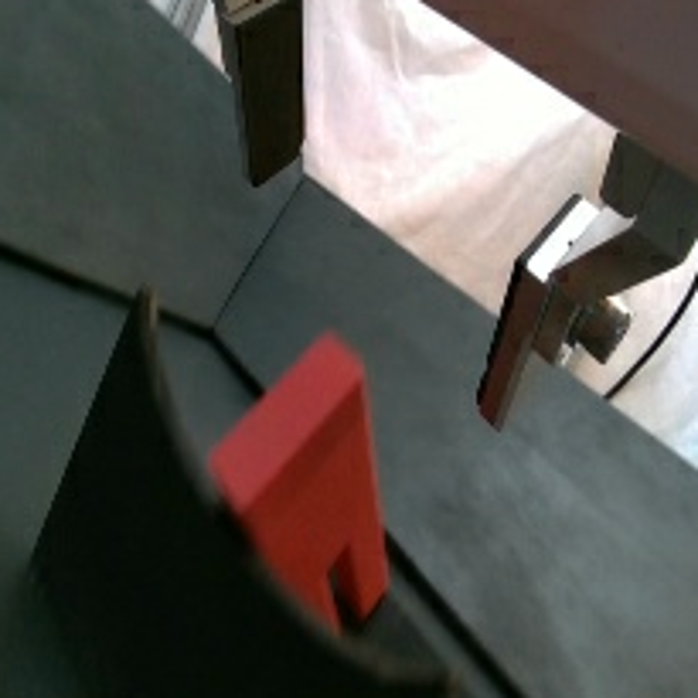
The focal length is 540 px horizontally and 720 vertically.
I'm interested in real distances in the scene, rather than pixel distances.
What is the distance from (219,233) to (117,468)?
13.97 inches

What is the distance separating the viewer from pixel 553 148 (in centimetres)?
55.3

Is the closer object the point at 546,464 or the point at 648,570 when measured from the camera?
the point at 648,570

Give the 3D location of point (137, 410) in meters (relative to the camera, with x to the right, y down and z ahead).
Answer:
(-0.060, 0.013, 0.149)

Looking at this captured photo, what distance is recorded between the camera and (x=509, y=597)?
0.32 m

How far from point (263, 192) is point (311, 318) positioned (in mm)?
139

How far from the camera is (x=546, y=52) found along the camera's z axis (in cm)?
7.4

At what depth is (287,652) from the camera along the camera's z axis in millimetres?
112

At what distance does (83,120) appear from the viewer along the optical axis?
0.38 metres

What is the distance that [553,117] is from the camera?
558 millimetres

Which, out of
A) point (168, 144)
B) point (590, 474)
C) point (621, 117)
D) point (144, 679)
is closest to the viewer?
point (621, 117)

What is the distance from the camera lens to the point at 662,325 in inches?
19.79

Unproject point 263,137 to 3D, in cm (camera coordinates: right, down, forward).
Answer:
(-2.4, -4.5, 15.2)

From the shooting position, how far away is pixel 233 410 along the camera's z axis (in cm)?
38.1

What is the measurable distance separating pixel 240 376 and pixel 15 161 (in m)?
0.20

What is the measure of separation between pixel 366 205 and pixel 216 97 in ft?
0.69

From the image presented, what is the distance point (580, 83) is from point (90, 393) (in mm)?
260

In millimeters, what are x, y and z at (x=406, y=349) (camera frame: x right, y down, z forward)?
(48, 0, 449)

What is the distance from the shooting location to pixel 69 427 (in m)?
0.23

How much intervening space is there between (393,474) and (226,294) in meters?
0.21

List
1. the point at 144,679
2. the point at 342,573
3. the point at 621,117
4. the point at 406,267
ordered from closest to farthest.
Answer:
the point at 621,117 → the point at 144,679 → the point at 342,573 → the point at 406,267

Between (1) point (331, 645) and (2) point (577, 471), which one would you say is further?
(2) point (577, 471)
